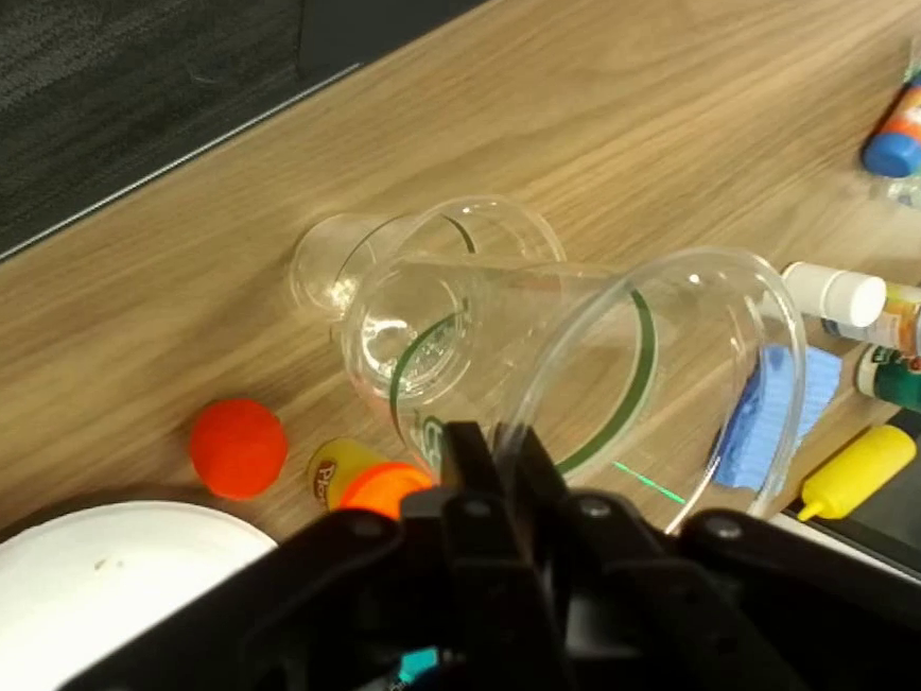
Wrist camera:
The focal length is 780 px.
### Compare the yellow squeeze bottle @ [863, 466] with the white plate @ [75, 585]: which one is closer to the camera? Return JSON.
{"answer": "white plate"}

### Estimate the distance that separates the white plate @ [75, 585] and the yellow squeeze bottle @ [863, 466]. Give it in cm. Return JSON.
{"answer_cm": 59.4}

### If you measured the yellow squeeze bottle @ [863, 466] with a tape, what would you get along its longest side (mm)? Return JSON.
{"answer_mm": 115}

